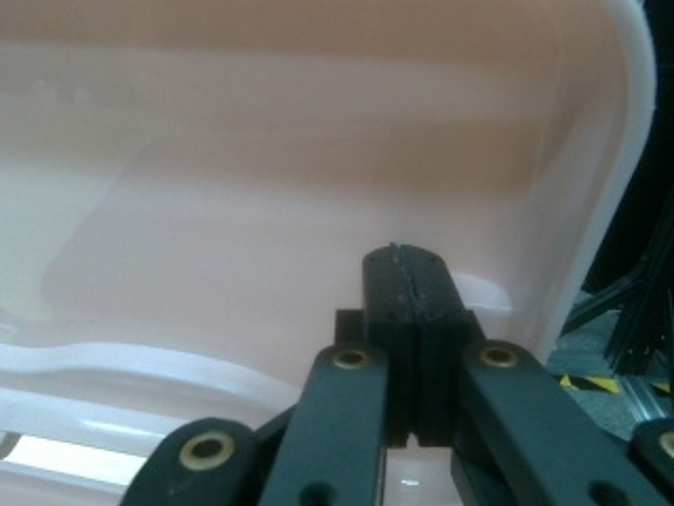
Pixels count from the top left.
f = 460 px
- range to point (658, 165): 1017 millimeters
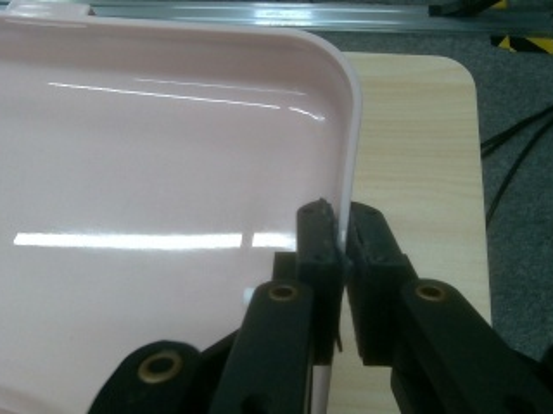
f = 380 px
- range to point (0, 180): 196 millimeters
